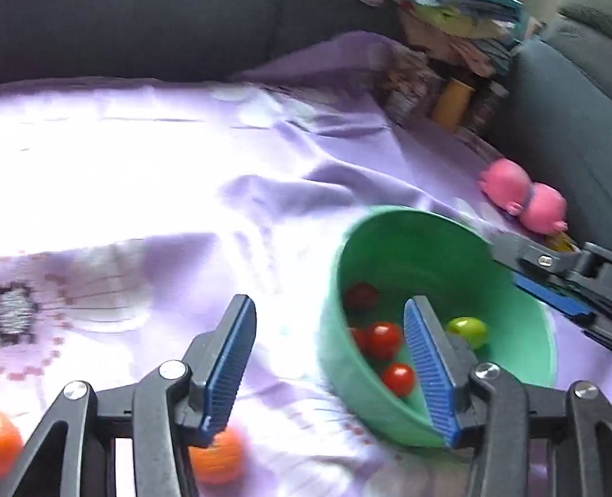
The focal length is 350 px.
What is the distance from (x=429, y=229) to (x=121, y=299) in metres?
0.269

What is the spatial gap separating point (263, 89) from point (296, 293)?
357 mm

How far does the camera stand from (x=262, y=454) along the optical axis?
0.642 feet

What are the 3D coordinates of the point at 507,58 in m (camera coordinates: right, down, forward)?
(0.485, -0.456, 0.646)

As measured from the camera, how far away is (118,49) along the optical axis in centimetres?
41.1

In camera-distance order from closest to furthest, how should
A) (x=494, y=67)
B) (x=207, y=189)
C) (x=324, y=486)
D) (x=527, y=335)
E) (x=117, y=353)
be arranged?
1. (x=324, y=486)
2. (x=117, y=353)
3. (x=527, y=335)
4. (x=207, y=189)
5. (x=494, y=67)

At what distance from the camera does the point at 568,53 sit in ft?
2.014

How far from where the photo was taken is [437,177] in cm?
52.0

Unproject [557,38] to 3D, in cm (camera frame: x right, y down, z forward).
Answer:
(70.0, -57.7, 64.6)

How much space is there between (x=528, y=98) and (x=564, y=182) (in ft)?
0.708

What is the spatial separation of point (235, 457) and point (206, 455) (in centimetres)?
1.7

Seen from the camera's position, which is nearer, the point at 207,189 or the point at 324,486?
the point at 324,486

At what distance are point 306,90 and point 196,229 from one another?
1.276 feet

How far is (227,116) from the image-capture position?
436mm

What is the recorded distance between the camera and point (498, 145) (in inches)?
27.06

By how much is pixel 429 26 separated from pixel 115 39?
1.995 ft

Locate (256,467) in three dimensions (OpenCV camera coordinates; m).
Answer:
(-0.034, 0.141, 0.190)

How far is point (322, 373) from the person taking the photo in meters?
0.234

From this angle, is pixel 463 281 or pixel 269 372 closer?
pixel 269 372

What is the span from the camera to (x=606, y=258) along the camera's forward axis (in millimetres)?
95

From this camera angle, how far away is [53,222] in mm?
234

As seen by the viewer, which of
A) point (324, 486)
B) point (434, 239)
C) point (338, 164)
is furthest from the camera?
point (338, 164)

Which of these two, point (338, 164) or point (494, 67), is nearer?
point (338, 164)
